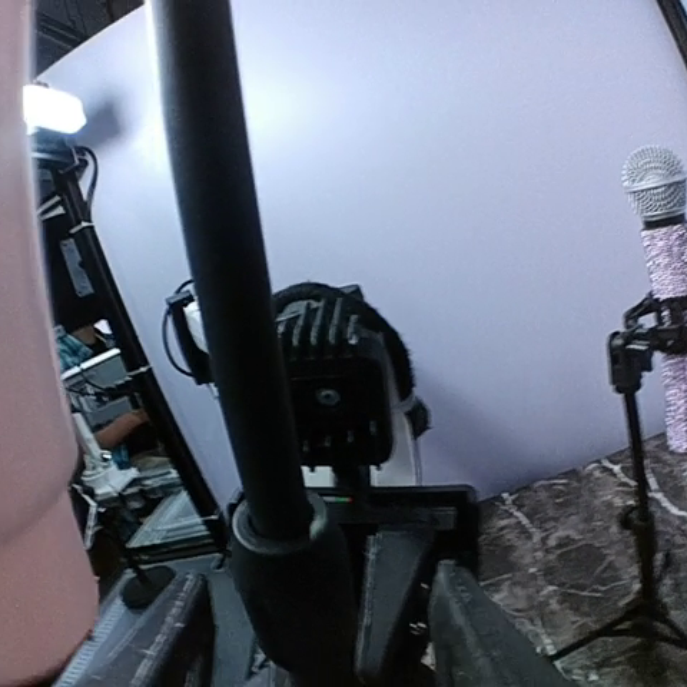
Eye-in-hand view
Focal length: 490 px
To line up the gripper with the black stand pole at (647, 621), which way, right or left, should the gripper be moved in the camera's view? Return JSON. Answer: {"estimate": "right"}
Moving the glittery microphone at (654, 178) which way, right or left, would make it less off-centre in the picture? Return JSON. Answer: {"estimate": "left"}
If you ran np.fliplr on the photo, which side would the glittery microphone at (654, 178) appear on, left or right? Return JSON. Answer: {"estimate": "left"}
Rejecting the object shown lower in the frame, which of the black stand pole at (647, 621) or the glittery microphone at (654, 178) would be chosen? Return JSON. Answer: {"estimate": "the glittery microphone"}
